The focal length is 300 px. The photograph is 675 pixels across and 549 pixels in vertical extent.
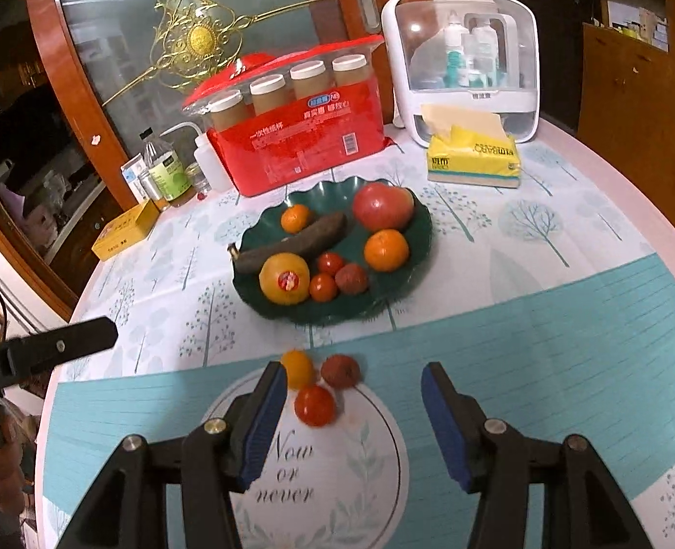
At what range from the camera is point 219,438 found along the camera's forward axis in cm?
7.1

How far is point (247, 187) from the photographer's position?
0.500 metres

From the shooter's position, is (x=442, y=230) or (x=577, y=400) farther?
(x=442, y=230)

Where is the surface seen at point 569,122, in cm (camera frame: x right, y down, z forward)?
(176.4, -121.8, 155.3)

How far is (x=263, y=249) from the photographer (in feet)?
1.111

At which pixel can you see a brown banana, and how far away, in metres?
(295, 244), 0.331 metres

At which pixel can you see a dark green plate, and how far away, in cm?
(402, 281), 27.8 cm

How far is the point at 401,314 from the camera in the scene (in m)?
0.280

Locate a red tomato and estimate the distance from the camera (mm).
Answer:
(315,406), 216 mm

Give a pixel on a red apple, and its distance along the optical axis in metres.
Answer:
(383, 205), 0.308 metres

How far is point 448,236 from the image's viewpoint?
333 mm

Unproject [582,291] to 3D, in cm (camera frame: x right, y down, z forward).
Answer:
(25.6, 1.4, 23.4)

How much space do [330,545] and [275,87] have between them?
1.774 feet

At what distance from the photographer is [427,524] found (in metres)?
0.152

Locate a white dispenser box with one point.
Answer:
[460,62]

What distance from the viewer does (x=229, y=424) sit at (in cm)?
7.8

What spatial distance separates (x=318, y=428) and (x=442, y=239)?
244 mm

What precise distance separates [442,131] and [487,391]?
34.8cm

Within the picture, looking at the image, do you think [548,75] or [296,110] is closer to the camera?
[296,110]

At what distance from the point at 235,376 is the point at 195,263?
0.229 meters

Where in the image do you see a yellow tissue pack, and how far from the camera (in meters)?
(472, 159), 0.359 meters

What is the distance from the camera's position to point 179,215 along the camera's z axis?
575mm

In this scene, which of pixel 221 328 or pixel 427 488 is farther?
pixel 221 328
